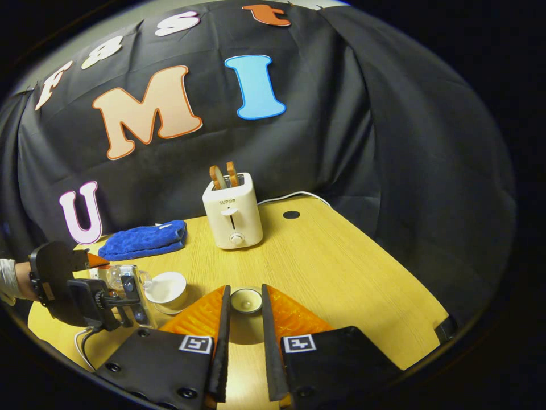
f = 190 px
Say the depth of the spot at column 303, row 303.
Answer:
26.6 cm
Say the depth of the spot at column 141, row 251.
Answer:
43.4 cm
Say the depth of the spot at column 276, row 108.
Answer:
55.4 cm
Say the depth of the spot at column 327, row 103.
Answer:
55.7 cm
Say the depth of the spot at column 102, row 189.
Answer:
50.4 cm
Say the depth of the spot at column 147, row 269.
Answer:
37.9 cm
